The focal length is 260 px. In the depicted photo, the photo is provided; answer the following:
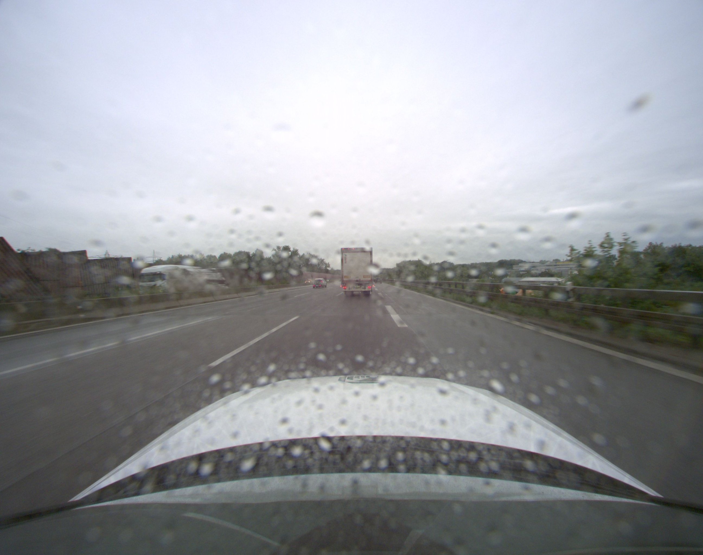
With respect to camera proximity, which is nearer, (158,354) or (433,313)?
(158,354)

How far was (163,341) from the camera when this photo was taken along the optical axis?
262 inches

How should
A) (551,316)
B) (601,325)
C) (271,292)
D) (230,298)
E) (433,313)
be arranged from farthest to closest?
(271,292) → (230,298) → (433,313) → (551,316) → (601,325)

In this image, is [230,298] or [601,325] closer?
[601,325]

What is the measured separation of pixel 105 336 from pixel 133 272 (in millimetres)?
37874

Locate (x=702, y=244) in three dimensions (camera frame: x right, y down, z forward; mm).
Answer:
(45890, -4094, 34921)

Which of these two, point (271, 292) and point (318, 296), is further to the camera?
point (271, 292)

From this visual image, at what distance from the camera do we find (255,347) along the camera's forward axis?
20.0 ft

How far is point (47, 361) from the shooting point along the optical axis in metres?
5.14

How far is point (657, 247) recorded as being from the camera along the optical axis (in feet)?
124

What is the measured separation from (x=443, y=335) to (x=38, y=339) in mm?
10938

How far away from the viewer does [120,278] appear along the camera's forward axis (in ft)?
113

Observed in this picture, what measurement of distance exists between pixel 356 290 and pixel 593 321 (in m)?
14.9

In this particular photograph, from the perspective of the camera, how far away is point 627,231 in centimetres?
1156

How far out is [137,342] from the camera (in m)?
6.58

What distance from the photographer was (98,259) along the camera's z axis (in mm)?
31520

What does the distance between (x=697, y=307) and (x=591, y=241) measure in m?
8.83

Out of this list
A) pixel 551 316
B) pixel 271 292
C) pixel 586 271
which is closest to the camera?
pixel 551 316

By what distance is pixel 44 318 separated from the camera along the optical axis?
892 cm

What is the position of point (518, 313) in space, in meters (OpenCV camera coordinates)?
(6.06, 1.40, 9.81)

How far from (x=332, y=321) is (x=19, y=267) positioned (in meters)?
34.0

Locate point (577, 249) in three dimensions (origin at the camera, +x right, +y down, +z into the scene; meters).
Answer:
(10.28, -1.21, 12.21)

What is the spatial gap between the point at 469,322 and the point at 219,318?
30.4 feet
